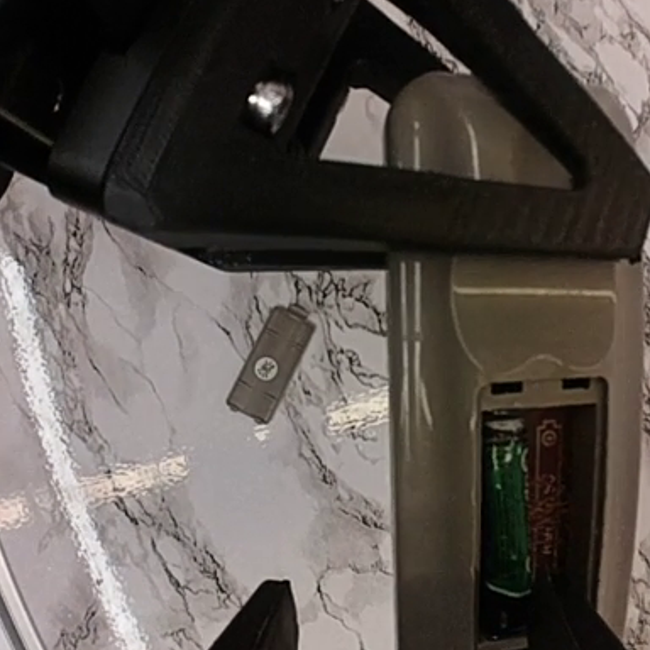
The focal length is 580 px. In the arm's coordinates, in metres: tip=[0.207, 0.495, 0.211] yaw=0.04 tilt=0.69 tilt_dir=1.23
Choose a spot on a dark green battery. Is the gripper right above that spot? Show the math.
Dark green battery: pixel (505, 461)
Going straight down, the gripper lands at: (408, 596)
Offset right in the picture ≈ 0.015 m
Offset up in the picture ≈ 0.025 m
Picture right, in the arm's axes = (cos(yaw), sin(yaw)) = (cos(0.04), sin(0.04)) = (0.999, 0.040)
Picture up, in the arm's axes = (-sin(yaw), cos(yaw)) = (-0.040, 0.999)
Move = offset right * picture right + offset up * picture up = 0.015 * (0.999, 0.040) + 0.025 * (-0.040, 0.999) = (0.014, 0.026) m
New position = tip + move = (0.207, 0.495) + (0.014, 0.026) = (0.221, 0.521) m
Distance to move = sqrt(0.014^2 + 0.026^2) = 0.030 m
Lined up (within 0.02 m)? 0.030 >= 0.02, so no
